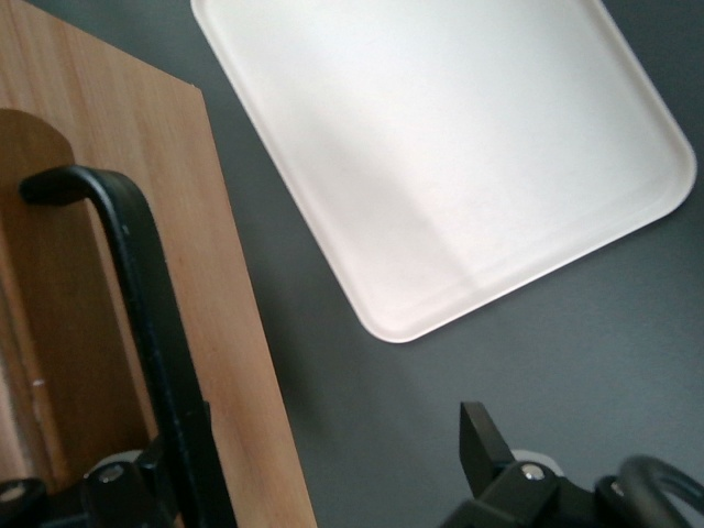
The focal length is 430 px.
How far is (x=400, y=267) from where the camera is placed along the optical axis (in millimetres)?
359

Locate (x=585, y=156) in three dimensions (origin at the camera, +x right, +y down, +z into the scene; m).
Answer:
(0.168, -0.079, 0.309)

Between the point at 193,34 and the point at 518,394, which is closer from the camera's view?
the point at 518,394

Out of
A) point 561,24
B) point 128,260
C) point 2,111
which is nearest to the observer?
point 128,260

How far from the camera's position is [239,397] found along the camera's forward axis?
0.647 feet

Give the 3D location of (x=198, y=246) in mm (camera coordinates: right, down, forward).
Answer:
(-76, -8, 202)

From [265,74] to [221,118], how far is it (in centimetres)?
5.9

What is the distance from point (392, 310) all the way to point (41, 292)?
0.273 metres

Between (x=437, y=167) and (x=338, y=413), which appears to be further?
(x=338, y=413)

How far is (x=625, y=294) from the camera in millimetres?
312

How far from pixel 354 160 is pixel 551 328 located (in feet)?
0.688

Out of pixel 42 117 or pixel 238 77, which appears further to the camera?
pixel 238 77

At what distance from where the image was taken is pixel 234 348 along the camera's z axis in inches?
8.06

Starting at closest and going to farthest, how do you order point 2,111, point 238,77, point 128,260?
point 128,260, point 2,111, point 238,77

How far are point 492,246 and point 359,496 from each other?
10.32 inches

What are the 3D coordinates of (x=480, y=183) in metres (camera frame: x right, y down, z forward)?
(0.097, -0.064, 0.333)

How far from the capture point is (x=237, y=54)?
0.384 meters

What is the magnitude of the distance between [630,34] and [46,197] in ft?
1.180

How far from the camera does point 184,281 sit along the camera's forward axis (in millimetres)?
185

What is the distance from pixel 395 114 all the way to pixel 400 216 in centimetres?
8.3

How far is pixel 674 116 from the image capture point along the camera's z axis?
292 millimetres

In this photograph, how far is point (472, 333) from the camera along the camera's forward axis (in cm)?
34.9

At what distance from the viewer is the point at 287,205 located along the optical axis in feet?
1.265
